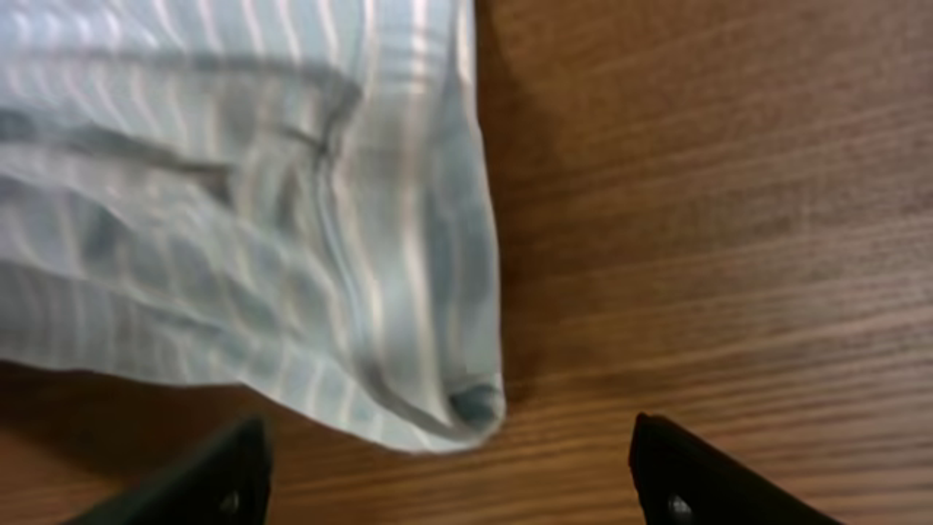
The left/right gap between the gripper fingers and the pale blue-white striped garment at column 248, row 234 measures 2.4 in left.
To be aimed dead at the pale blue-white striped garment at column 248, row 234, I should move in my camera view up.
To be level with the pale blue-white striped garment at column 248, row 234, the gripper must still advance 2.1 in.
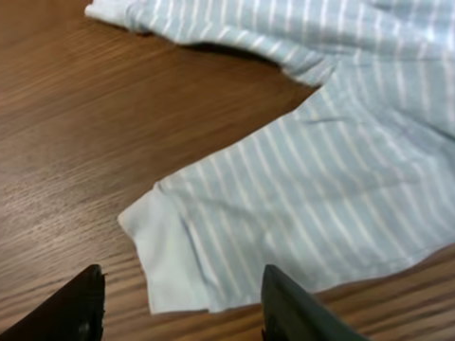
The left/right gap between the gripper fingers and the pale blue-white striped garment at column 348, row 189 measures 3.8 in right.
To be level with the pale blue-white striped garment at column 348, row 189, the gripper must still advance 3.4 in.
